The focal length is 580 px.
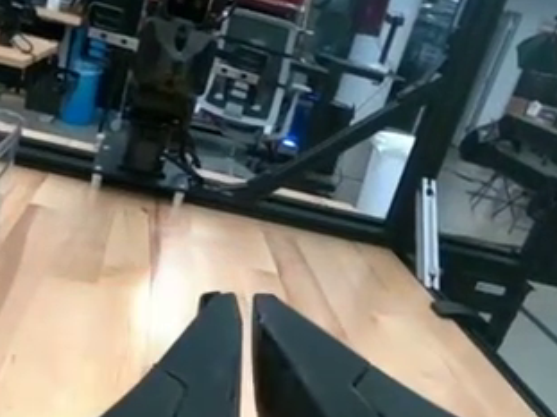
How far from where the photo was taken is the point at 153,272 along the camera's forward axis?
53.6cm

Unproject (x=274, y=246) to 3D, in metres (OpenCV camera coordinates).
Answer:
(-0.006, 0.045, 0.703)

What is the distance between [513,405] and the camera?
519mm

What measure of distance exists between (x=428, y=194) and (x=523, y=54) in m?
4.563

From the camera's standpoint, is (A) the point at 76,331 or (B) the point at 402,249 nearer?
(A) the point at 76,331

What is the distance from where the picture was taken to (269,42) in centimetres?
349.1

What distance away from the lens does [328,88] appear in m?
3.612

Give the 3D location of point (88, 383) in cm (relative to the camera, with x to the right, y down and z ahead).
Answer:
(-12.3, 11.4, 36.0)

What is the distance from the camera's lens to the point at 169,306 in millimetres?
486

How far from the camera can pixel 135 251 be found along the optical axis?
566 mm

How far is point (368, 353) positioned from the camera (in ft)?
1.709

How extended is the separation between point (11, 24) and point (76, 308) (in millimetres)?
2015

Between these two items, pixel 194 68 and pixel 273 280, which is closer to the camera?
pixel 194 68

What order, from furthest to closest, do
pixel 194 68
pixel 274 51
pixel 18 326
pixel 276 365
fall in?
pixel 274 51 → pixel 194 68 → pixel 18 326 → pixel 276 365

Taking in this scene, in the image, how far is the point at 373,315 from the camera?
1.968ft

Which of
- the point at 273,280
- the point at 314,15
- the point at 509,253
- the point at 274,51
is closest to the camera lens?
the point at 273,280

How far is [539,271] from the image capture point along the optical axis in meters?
0.902

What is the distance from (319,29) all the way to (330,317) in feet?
11.418

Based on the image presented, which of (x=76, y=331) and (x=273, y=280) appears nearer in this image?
(x=76, y=331)

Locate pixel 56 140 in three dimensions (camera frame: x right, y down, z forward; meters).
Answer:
(-0.326, -0.100, 0.817)

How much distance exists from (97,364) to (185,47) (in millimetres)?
307

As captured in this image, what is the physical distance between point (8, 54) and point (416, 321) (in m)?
1.686

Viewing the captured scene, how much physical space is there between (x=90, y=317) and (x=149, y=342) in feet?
0.167
